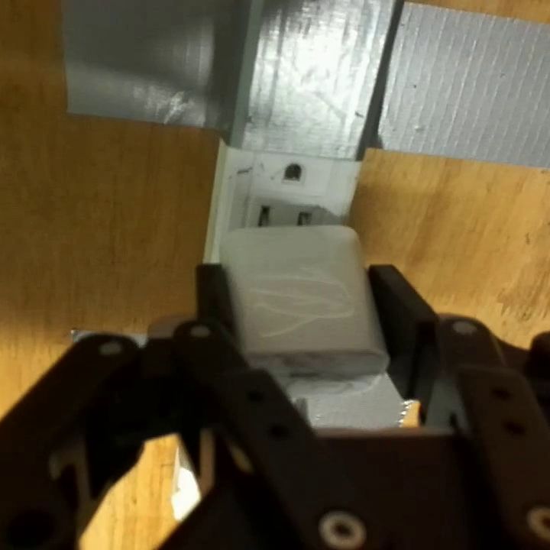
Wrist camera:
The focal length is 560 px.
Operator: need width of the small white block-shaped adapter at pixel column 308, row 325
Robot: 0.039 meters
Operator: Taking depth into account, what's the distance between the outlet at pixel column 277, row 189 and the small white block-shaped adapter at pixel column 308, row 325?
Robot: 0.049 meters
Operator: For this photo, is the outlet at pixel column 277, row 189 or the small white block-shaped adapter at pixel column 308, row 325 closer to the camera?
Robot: the small white block-shaped adapter
